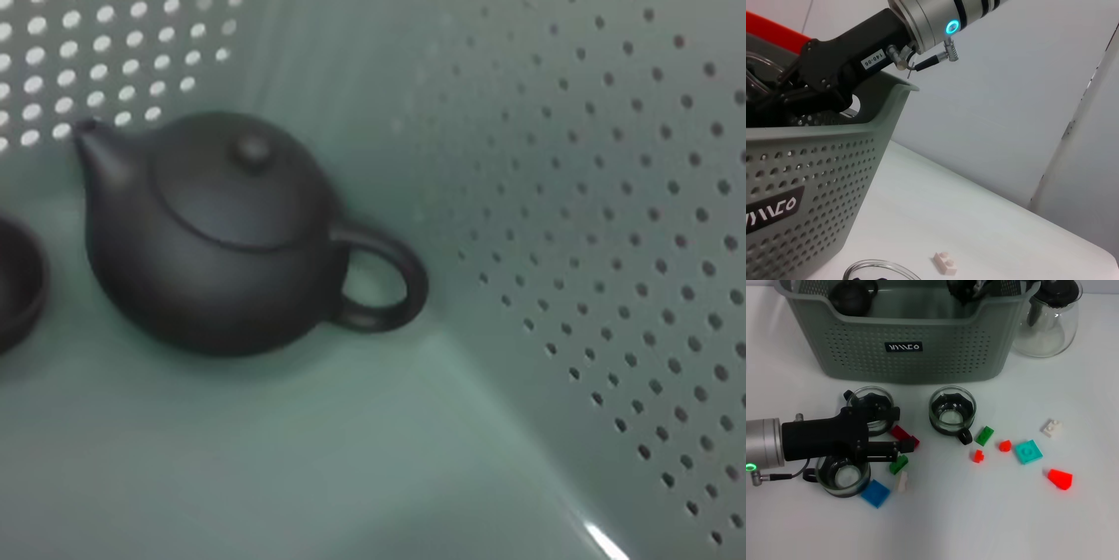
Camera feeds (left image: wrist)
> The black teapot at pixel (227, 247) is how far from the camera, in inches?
12.8
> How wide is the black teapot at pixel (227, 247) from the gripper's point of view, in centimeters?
8.2
